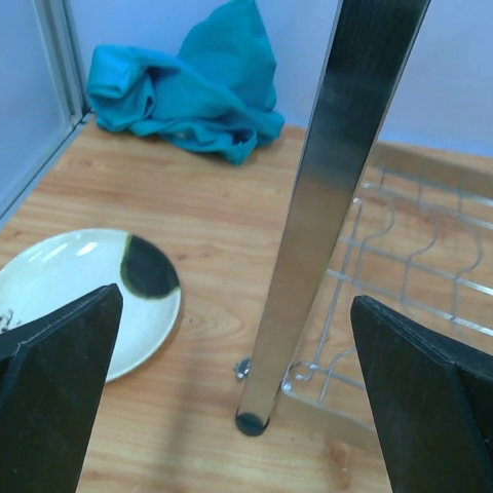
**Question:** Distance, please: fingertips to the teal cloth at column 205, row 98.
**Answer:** 341 mm.

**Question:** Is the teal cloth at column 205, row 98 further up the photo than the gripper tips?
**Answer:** Yes.

